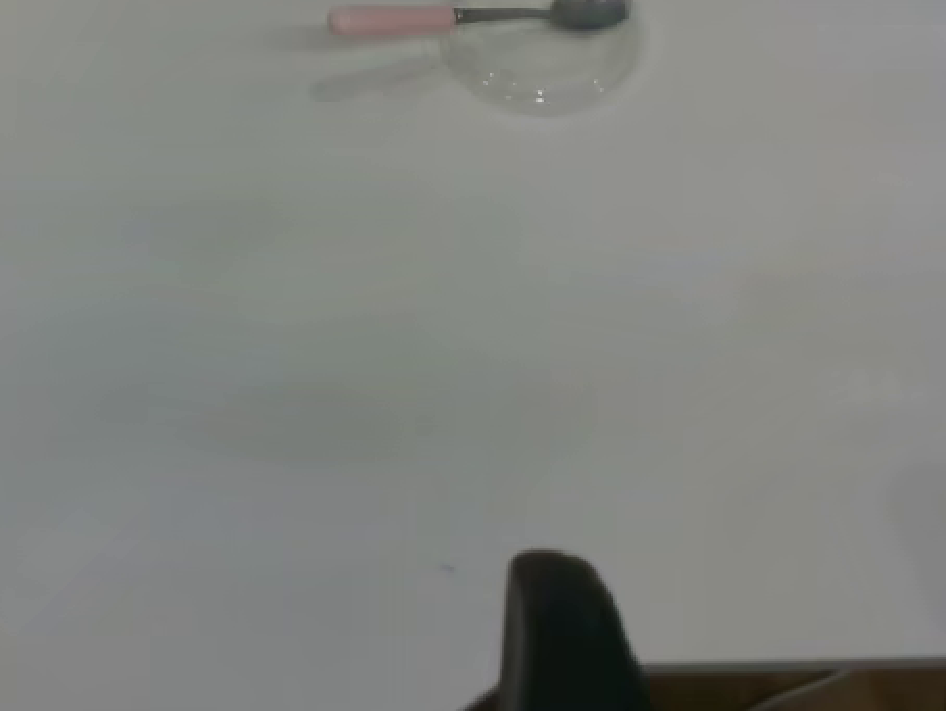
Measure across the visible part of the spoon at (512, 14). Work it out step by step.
Physical span: about 13.2 cm
Edges: (332, 32), (629, 3)
Apparent span = sqrt((629 - 332)^2 + (32 - 3)^2) = 298 px
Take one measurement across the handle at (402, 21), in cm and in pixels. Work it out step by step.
Physical span: about 5.6 cm
Edges: (330, 21), (457, 21)
Apparent span = 457 - 330 = 127 px
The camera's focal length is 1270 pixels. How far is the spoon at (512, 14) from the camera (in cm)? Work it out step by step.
Depth = focal length * physical span / apparent span = 1270 * 13.2 / 298 = 56.3 cm
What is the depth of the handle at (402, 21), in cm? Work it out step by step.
Depth = focal length * physical span / apparent span = 1270 * 5.6 / 127 = 56.0 cm
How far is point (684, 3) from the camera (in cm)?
57.0
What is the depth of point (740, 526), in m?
0.467
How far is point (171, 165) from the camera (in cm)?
53.6
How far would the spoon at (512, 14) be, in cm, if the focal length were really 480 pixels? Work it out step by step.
Depth = focal length * physical span / apparent span = 480 * 13.2 / 298 = 21.3 cm
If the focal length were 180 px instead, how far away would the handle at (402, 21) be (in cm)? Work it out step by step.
Depth = focal length * physical span / apparent span = 180 * 5.6 / 127 = 7.9 cm
